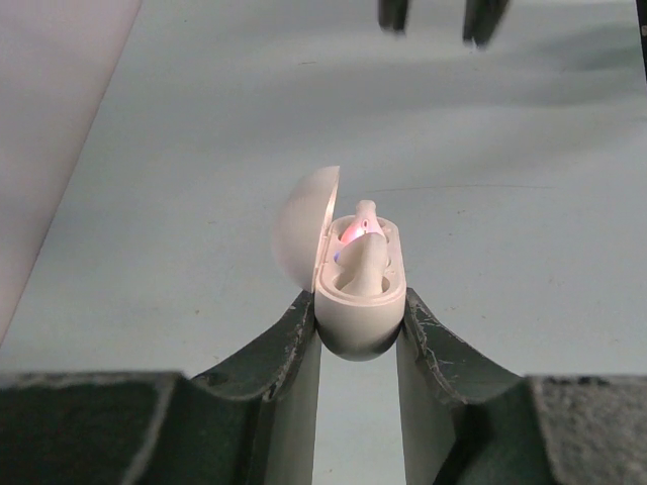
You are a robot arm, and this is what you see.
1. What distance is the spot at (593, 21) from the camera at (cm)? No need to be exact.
46 centimeters
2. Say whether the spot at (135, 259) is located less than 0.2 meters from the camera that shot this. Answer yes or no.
no
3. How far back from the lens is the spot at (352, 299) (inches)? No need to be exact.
4 inches
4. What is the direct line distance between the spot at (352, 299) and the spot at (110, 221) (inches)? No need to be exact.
21 inches
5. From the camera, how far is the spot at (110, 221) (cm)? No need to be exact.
57 centimeters
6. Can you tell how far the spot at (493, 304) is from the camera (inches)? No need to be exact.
15 inches
